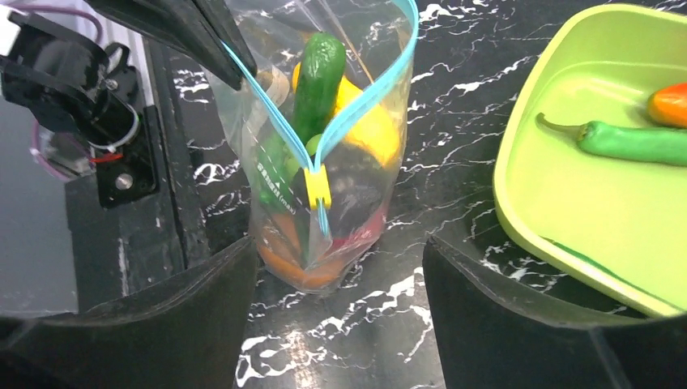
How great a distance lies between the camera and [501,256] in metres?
0.350

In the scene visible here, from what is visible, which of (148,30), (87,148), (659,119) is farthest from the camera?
(87,148)

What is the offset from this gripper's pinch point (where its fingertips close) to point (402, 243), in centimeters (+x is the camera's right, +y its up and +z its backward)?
(6.2, -2.8, -21.4)

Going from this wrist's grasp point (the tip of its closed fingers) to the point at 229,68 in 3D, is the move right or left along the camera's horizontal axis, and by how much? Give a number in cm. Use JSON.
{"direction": "left", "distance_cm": 4.7}

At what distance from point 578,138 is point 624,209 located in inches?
3.30

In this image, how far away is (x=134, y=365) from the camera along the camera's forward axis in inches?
2.43

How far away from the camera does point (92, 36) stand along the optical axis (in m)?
0.511

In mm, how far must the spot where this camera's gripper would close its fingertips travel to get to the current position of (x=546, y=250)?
203

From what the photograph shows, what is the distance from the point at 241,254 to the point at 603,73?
0.457 m

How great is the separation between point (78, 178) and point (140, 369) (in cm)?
46.6

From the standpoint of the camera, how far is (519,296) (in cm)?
8.4

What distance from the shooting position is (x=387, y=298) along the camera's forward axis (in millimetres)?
346

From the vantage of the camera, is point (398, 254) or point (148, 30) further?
point (398, 254)

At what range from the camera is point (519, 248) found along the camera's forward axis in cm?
35.1

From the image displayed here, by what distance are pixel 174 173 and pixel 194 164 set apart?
0.091 ft

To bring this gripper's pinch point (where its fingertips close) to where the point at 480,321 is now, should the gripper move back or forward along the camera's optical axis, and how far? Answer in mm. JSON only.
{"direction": "back", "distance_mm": 63}

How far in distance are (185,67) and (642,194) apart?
0.558 metres

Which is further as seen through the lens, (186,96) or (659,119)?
(186,96)

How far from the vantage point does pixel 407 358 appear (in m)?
0.327

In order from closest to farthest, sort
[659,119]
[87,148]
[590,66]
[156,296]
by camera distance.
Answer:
[156,296], [659,119], [590,66], [87,148]

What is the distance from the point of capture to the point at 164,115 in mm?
449

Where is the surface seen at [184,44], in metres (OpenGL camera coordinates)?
(-0.068, 0.066, -0.149)

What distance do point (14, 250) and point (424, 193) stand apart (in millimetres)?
474

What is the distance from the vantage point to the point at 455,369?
10.5cm

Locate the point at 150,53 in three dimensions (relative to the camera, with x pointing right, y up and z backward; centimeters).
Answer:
(-27.2, 20.2, -48.7)

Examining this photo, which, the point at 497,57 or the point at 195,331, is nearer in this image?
the point at 195,331

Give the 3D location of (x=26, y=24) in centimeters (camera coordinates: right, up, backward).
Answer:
(-28.2, 15.4, -30.9)
